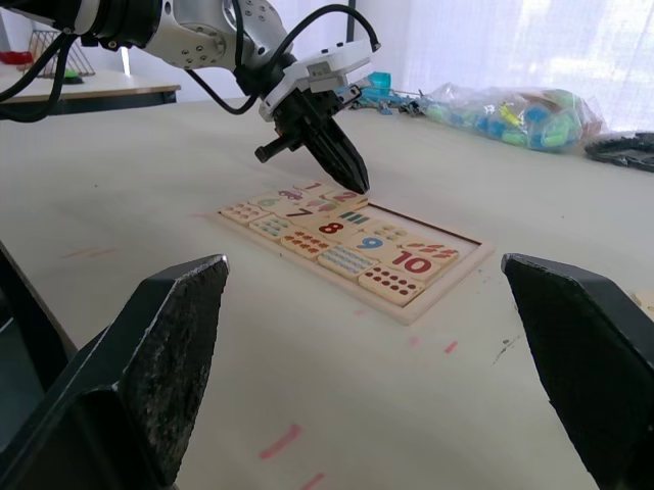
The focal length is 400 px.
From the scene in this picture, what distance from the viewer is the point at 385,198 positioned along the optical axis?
1.272 ft

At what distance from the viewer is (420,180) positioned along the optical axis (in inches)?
17.29

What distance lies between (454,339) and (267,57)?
0.932ft

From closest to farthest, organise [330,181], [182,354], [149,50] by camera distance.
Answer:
1. [182,354]
2. [149,50]
3. [330,181]

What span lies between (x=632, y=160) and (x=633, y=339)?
597 millimetres

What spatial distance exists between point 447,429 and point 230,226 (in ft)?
0.74

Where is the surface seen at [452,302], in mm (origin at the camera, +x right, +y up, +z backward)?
(77, -37, -247)

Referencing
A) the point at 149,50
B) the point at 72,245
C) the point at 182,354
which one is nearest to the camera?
the point at 182,354

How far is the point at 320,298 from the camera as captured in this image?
246 millimetres

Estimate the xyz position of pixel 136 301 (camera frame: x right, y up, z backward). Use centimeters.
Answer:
(-3.3, -1.0, -6.9)

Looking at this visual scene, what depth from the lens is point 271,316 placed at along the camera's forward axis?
0.23 m

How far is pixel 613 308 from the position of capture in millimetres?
67

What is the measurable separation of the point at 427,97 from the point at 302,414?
683 millimetres

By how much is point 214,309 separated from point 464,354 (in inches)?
6.17

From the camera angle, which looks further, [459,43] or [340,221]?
[459,43]

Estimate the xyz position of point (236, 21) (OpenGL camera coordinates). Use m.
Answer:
(-0.078, 0.189, -0.336)

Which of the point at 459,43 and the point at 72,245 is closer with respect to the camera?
the point at 72,245

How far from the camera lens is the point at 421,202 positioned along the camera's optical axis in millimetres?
384

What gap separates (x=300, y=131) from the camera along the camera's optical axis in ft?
1.20

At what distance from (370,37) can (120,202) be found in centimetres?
26.4

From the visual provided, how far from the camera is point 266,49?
352 millimetres

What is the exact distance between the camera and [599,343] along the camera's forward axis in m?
0.07

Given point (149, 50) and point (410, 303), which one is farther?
point (149, 50)
